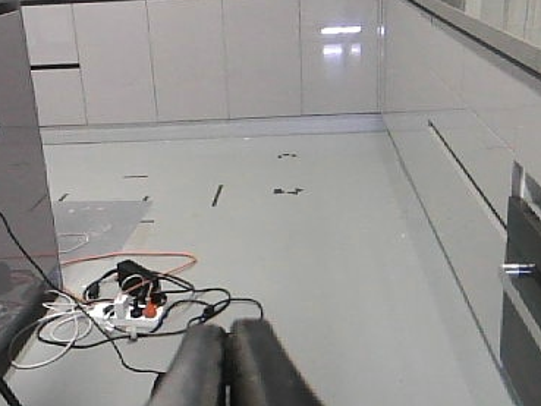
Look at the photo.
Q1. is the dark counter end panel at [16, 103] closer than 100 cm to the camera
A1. Nope.

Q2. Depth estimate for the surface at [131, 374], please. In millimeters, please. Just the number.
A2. 1862

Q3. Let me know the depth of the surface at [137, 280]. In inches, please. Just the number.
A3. 89.0

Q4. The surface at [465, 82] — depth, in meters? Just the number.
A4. 1.654

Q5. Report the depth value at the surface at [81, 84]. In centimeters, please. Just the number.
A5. 401.5

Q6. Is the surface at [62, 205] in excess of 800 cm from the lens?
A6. Nope.

